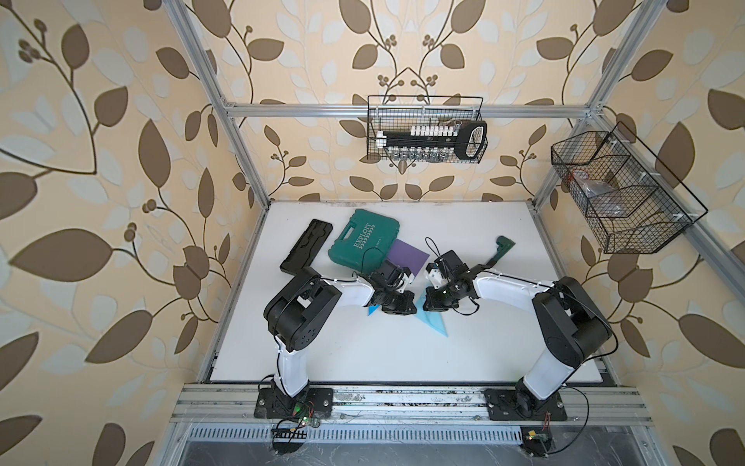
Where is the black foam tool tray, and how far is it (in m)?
(301, 257), 1.036 m
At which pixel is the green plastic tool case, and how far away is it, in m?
(365, 243), 1.036 m
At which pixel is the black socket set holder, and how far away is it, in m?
(465, 139), 0.856 m
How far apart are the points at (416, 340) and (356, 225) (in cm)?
46.3
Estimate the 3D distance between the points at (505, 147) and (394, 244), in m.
0.55
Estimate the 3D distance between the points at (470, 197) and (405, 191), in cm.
28.6
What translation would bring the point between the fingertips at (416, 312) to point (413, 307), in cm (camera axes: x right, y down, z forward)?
-1.0, -1.8, -1.5
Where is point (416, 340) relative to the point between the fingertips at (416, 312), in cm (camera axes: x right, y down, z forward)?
0.1, 8.6, -1.1
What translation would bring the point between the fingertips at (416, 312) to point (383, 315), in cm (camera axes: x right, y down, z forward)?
-10.4, 0.1, -3.5
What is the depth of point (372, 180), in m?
1.19
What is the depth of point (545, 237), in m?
1.14
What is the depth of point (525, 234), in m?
1.11
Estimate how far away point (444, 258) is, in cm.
76.4
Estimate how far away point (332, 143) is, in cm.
105.3
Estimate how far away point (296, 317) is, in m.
0.50
